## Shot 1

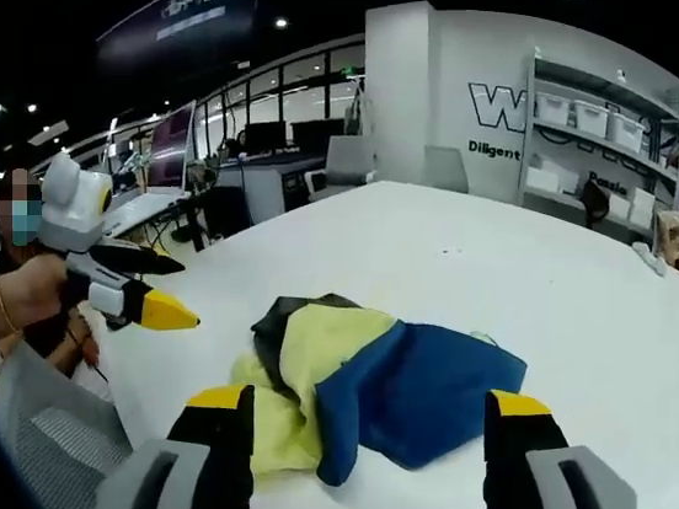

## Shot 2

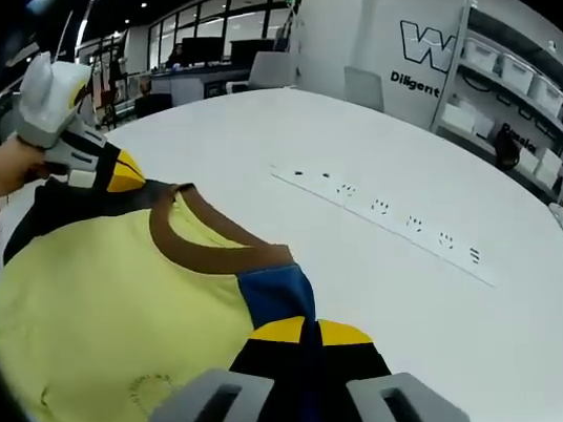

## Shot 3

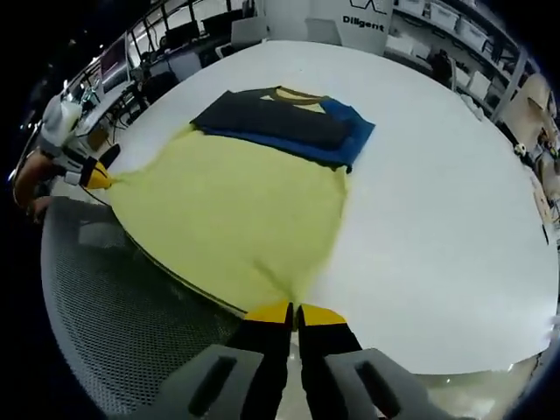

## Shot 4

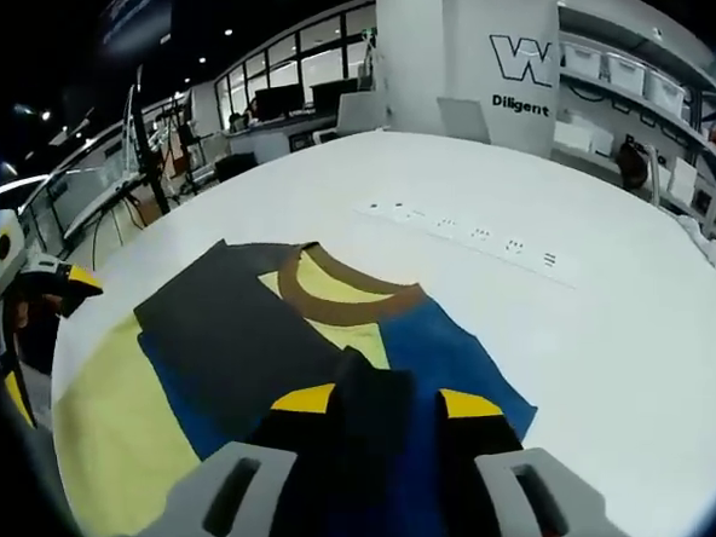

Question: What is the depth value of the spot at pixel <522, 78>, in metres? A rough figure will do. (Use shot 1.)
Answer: It's roughly 1.59 metres from the lens.

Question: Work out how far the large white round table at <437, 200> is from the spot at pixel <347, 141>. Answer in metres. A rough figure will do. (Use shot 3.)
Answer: ~0.18 metres

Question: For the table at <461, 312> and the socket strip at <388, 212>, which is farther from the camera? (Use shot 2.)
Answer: The socket strip is deeper.

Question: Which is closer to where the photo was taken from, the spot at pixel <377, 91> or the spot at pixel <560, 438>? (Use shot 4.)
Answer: That would be the spot at pixel <560, 438>.

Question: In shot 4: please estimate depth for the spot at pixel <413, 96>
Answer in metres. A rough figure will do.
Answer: About 1.89 metres from the camera.

